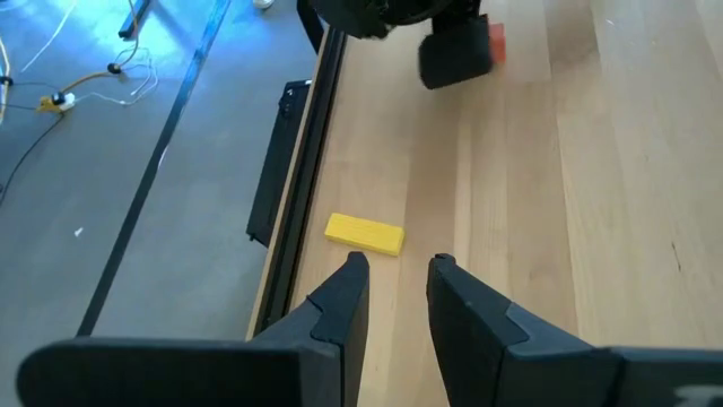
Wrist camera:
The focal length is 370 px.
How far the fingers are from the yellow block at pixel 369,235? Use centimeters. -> The fingertips are 23.1 cm from the yellow block at pixel 369,235.
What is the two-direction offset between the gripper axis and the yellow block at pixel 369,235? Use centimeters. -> Aligning the claw with the yellow block at pixel 369,235 in the gripper frame takes 0.6 cm left and 8.5 cm down.
